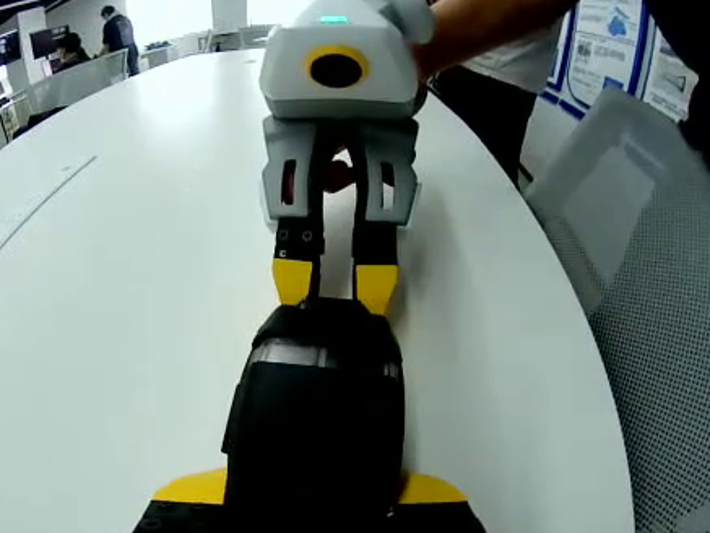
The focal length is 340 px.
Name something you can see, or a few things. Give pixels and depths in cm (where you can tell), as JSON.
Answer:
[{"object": "grey mesh chair", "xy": [696, 394]}, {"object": "tape measure", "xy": [314, 407], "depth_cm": 7.3}]

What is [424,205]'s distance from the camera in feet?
1.027

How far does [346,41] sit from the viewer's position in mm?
124

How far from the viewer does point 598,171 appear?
304 mm

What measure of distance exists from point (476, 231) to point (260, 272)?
0.188 m

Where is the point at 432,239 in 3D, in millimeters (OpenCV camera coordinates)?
(63, -23, 272)

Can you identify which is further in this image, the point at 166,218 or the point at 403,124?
the point at 166,218

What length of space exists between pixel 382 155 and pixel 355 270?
0.065 m

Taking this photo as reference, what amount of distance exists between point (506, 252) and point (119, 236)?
12.96 inches

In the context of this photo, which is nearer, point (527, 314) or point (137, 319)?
point (137, 319)

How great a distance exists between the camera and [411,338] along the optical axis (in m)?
0.195

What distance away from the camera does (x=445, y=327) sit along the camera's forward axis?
0.670ft

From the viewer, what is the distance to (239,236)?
0.250 meters

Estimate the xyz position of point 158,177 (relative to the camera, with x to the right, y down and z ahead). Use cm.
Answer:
(-20.9, -10.4, 32.1)

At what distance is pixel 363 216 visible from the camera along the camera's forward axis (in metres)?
0.175

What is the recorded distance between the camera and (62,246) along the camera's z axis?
8.97 inches

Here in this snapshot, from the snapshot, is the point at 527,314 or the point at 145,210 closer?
the point at 527,314

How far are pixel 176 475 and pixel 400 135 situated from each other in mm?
207
